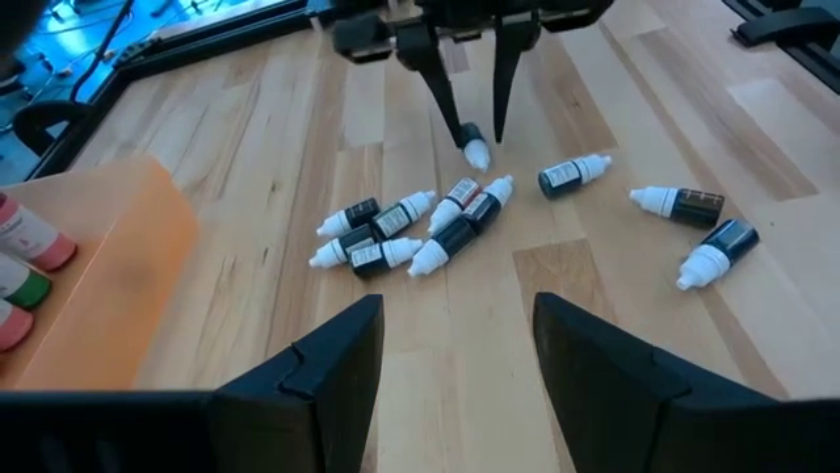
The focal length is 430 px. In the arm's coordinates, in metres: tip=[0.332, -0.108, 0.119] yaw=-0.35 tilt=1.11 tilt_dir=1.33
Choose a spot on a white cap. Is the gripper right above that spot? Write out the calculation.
White cap: at (706, 263)
Going straight down, the gripper lands at: (503, 460)
Error right in the image ≈ 0.117 m
Error up in the image ≈ 0.079 m
Image right, in the arm's axes = (cos(yaw), sin(yaw)) = (cos(-0.35), sin(-0.35)) = (0.939, -0.343)
Image up, in the arm's axes = (-sin(yaw), cos(yaw)) = (0.343, 0.939)
Move = error right * image right + error up * image up = 0.117 * (0.939, -0.343) + 0.079 * (0.343, 0.939) = (0.137, 0.034) m
Goal = tip + move = (0.332, -0.108) + (0.137, 0.034) = (0.469, -0.074) m
Distance to move = sqrt(0.137^2 + 0.034^2) = 0.141 m
Lined up (within 0.02 m)? 0.141 >= 0.02, so no
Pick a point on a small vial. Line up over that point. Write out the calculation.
Small vial: at (733, 238)
Going straight down, the gripper lands at: (503, 460)
Error right in the image ≈ 0.133 m
Error up in the image ≈ 0.090 m
Image right, in the arm's axes = (cos(yaw), sin(yaw)) = (cos(-0.35), sin(-0.35)) = (0.939, -0.343)
Image up, in the arm's axes = (-sin(yaw), cos(yaw)) = (0.343, 0.939)
Move = error right * image right + error up * image up = 0.133 * (0.939, -0.343) + 0.090 * (0.343, 0.939) = (0.156, 0.039) m
Goal = tip + move = (0.332, -0.108) + (0.156, 0.039) = (0.488, -0.069) m
Distance to move = sqrt(0.156^2 + 0.039^2) = 0.161 m
Lined up before the move (within 0.02 m)? 0.161 >= 0.02, so no
